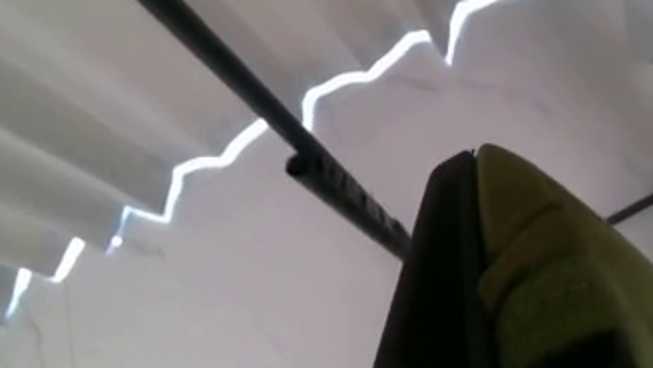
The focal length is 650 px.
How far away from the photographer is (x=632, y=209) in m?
1.144

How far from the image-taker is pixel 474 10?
58.60 inches

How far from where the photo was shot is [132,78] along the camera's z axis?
1.387 m

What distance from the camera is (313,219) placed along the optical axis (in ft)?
4.764

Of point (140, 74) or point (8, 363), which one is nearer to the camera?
point (140, 74)

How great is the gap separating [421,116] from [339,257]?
363 mm

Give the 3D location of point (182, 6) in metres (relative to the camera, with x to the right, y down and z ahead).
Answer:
(-0.091, -0.115, 0.439)

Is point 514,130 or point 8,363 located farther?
point 8,363

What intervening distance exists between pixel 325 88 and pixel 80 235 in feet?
2.214

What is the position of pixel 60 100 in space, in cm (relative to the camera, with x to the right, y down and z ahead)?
(-52.6, -16.8, 139.7)

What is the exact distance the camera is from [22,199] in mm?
1487

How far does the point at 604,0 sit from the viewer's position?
1.354 meters

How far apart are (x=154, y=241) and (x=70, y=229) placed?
185mm

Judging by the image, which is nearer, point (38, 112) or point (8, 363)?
point (38, 112)

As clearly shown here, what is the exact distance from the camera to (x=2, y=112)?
1320 mm

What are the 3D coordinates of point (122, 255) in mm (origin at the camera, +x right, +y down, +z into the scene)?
(-481, 174, 1646)

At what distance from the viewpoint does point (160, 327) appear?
59.76 inches

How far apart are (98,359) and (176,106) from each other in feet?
1.982

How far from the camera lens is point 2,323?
1727mm

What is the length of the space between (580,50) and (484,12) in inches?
9.99

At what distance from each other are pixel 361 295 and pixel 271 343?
216 millimetres
